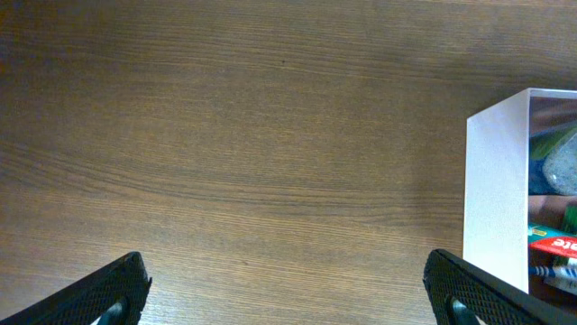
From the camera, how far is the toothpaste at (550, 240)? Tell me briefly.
The camera depth at the toothpaste at (550, 240) is 28.6 cm.
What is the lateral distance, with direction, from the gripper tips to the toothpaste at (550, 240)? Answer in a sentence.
Lining my fingers up with the toothpaste at (550, 240) takes a sideways move of 25.8 cm to the right.
